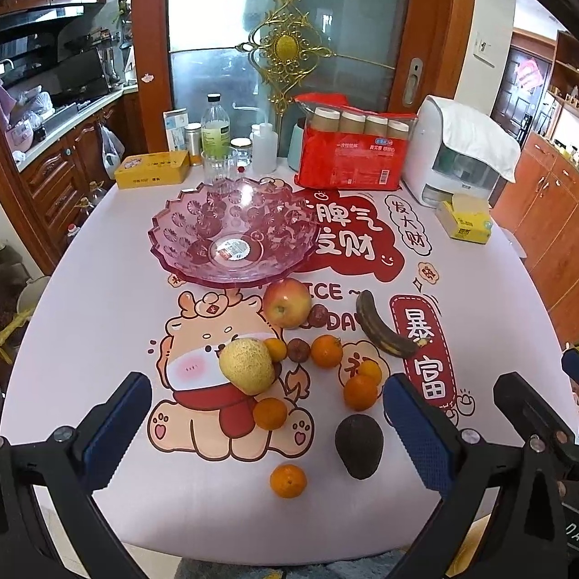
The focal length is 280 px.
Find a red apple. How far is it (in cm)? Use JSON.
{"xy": [287, 304], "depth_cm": 36.8}
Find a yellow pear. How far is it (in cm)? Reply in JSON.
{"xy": [246, 366], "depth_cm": 29.5}
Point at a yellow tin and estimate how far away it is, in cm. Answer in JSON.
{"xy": [152, 170], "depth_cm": 59.4}
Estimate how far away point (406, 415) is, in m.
0.087
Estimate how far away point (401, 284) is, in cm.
46.9
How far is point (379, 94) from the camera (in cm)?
57.7
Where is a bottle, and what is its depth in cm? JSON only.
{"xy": [216, 130], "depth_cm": 58.8}
